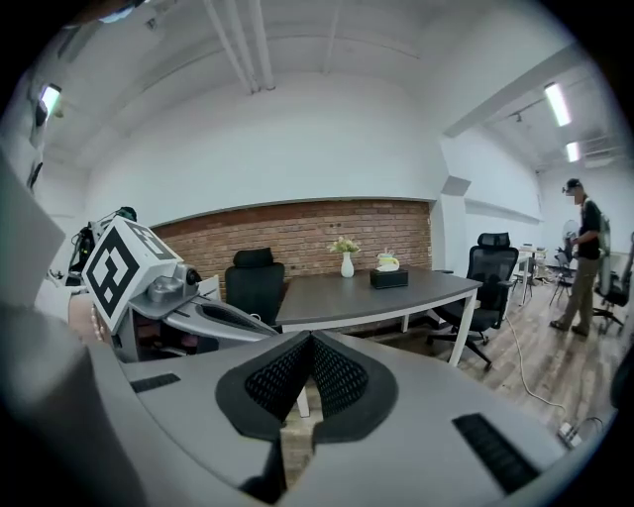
Q1. Check if pixel (322, 153) is closer to camera than the tissue box located at (388, 277). (Y/N)
A1. N

Q2. Find the real distance, not the image one, between pixel (237, 305) and the tissue box located at (388, 277). Use cm. Digits only.
A2. 109

Q3. Can you measure pixel (410, 173) to pixel (268, 277) (cm)? Digits only.
A3. 164

Q4. Taking depth into account, what's the distance between pixel (424, 178) and pixel (432, 144) (cm)? Digits only.
A4. 41

Q5. Please estimate how far pixel (340, 282) lies from pixel (322, 153). Use cm. Digits only.
A5. 111

Q6. Report the depth value at pixel (410, 173). Use cm. Digits only.
A6. 121

